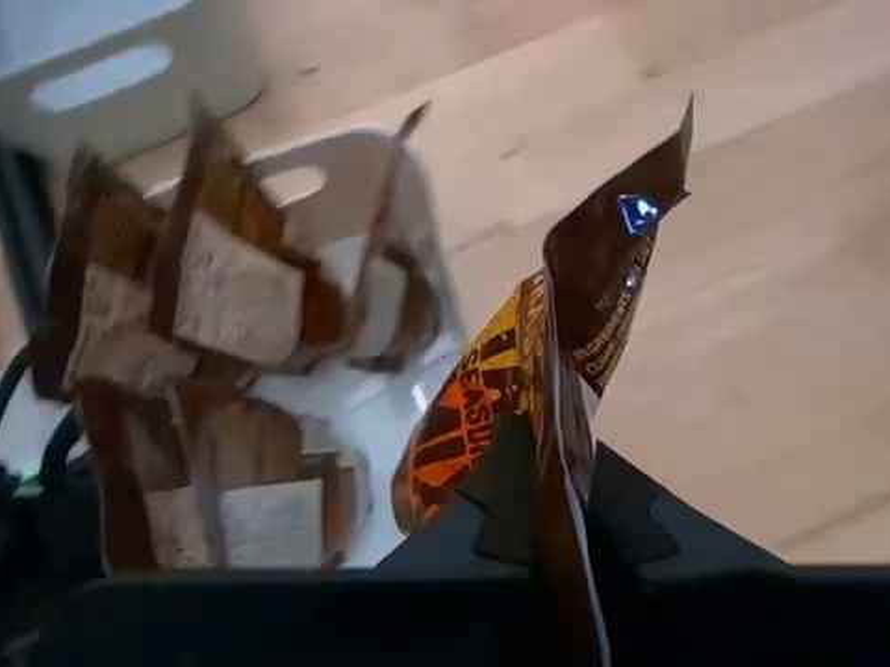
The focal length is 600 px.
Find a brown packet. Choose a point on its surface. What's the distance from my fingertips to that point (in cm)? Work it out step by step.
Where the fingertips would meet: at (529, 444), depth ≈ 11.0 cm
Brown packet: at (91, 339), depth ≈ 18.6 cm
Ahead = object depth - fingertip depth = 18.6 - 11.0 = 7.6 cm
Right of the fingertips ≈ -12.9 cm
Down from the fingertips ≈ -1.9 cm
Total distance = √(ahead² + right² + down²) = √(7.6² + (-12.9)² + (-1.9)²) = 15.1 cm
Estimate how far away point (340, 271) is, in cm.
30.0
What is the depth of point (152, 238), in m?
0.210
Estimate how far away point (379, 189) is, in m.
0.265
